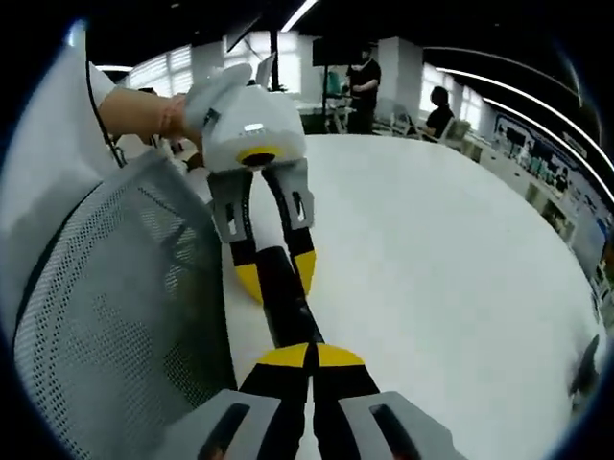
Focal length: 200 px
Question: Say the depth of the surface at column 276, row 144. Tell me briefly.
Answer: Roughly 10.8 centimetres from the viewpoint.

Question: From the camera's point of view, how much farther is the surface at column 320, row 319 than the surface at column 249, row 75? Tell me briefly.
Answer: by 9.9 centimetres

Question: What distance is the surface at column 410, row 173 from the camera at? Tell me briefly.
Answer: Looks like 47.2 centimetres.

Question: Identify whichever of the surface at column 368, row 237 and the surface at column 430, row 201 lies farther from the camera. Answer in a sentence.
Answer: The surface at column 430, row 201 is further away.

